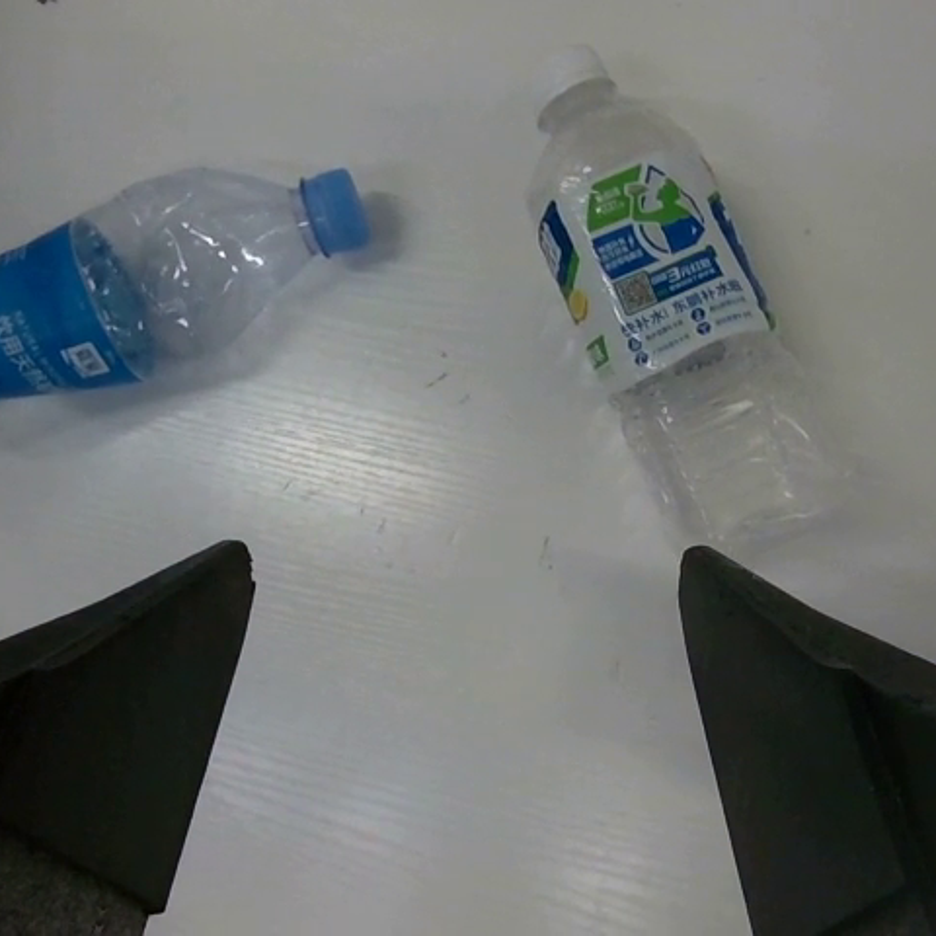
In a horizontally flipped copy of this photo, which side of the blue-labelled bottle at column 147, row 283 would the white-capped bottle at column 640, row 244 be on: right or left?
Left
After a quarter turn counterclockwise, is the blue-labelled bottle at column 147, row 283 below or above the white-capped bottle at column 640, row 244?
Below
